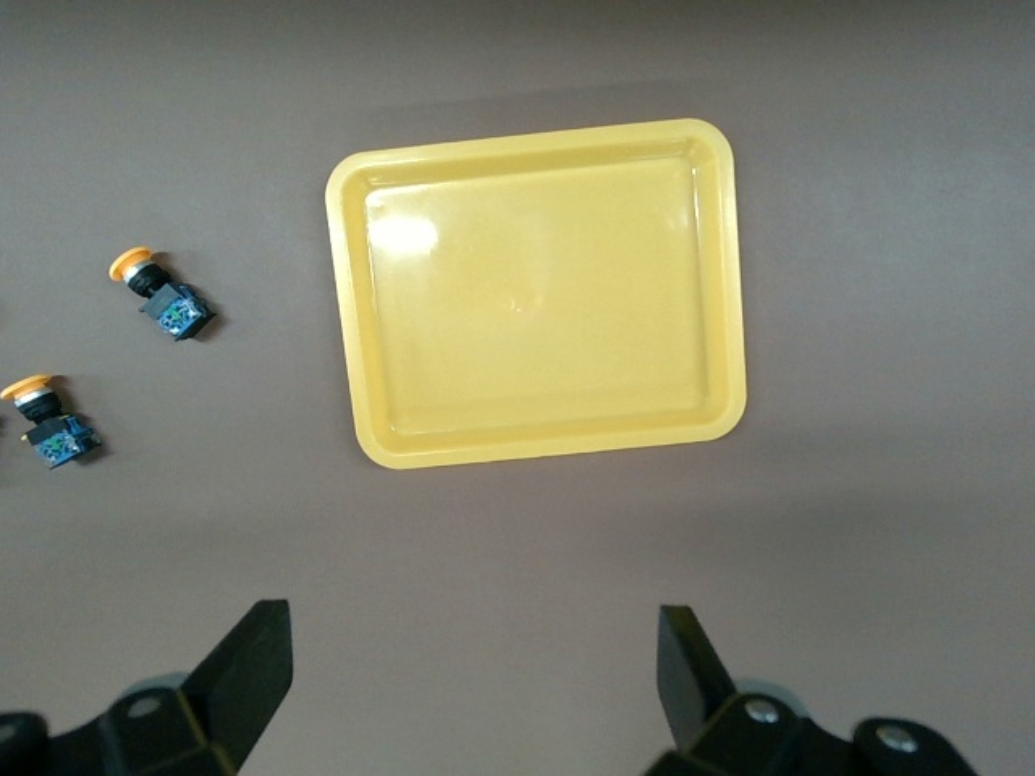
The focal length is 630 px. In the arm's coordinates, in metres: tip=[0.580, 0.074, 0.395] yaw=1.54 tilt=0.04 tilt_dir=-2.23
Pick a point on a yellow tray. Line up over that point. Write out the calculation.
Yellow tray: at (540, 283)
Going straight down, the gripper lands at: (518, 415)
Offset right in the image ≈ 0.021 m
Offset up in the image ≈ 0.116 m
Image right, in the arm's axes = (cos(yaw), sin(yaw)) = (cos(1.54), sin(1.54)) = (0.031, 1.000)
Image up, in the arm's axes = (-sin(yaw), cos(yaw)) = (-1.000, 0.031)
Move = offset right × image right + offset up × image up = 0.021 × (0.031, 1.000) + 0.116 × (-1.000, 0.031) = (-0.115, 0.025) m
Goal = tip + move = (0.580, 0.074) + (-0.115, 0.025) = (0.465, 0.099) m
Length of the move = √((-0.115)² + 0.025²) = 0.118 m
Lined up before the move (within 0.02 m)? 0.118 ≥ 0.02, so no
